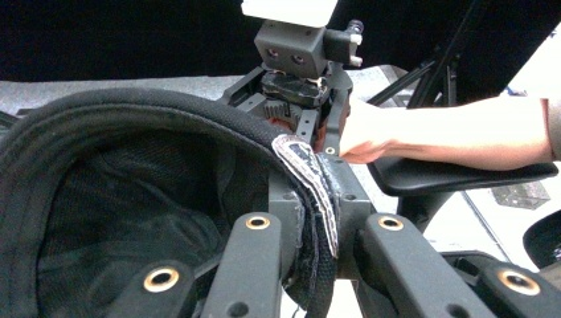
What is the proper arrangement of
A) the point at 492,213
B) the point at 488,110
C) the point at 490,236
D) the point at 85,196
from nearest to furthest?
the point at 85,196 < the point at 488,110 < the point at 490,236 < the point at 492,213

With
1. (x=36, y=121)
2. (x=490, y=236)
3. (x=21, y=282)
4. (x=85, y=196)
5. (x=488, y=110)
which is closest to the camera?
(x=36, y=121)

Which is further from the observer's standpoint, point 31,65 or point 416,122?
point 31,65

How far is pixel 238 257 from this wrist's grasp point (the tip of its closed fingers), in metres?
0.06

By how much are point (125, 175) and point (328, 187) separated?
12.2 centimetres

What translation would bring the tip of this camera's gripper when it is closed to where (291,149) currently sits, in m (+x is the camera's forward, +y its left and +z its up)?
(-0.025, 0.006, 0.011)

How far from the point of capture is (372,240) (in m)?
0.07

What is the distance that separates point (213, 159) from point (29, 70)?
1.62 metres

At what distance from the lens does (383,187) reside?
0.34 m

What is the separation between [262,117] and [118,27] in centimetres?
128.2

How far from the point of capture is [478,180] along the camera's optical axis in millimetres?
346

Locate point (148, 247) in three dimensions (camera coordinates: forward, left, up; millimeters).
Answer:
(175, 81, -54)

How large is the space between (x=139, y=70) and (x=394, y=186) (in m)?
1.37

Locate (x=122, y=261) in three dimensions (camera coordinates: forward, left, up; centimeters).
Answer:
(16.9, 9.4, -6.0)

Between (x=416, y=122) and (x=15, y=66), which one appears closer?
(x=416, y=122)

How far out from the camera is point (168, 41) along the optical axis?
49.62 inches

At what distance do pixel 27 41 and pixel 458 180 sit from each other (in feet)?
5.29

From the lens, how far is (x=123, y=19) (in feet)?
3.82

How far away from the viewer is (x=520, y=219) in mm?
1203

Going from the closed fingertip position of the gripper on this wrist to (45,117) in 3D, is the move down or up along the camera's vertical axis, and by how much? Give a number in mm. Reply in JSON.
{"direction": "up", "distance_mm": 23}

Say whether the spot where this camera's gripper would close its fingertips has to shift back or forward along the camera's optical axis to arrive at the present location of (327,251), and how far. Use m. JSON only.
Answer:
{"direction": "back", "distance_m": 0.031}

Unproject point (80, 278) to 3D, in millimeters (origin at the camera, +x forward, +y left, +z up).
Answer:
(159, 112, -67)

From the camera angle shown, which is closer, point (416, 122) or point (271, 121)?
point (271, 121)

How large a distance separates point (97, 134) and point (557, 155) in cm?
44.6

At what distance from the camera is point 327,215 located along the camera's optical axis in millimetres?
83

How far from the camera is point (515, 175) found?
1.172 feet

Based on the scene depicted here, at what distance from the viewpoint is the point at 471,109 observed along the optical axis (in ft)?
1.09
